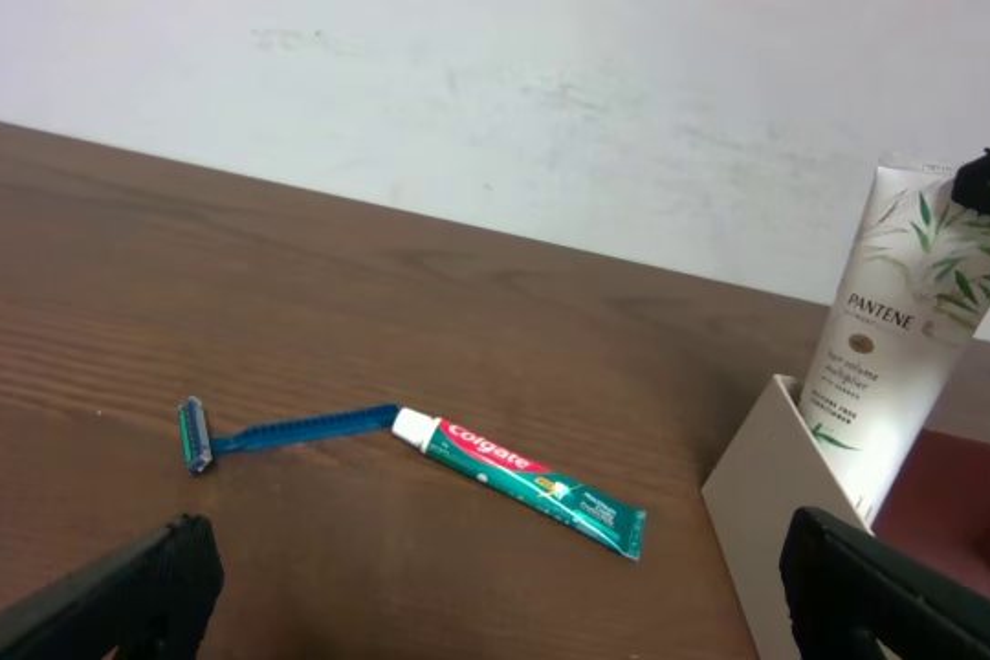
Where along the depth axis is the tube at 521,477, counting from the camera?

~316 millimeters

Compute the lateral displacement of the tube at 521,477 from the center of the fingertips.

right by 18 millimeters

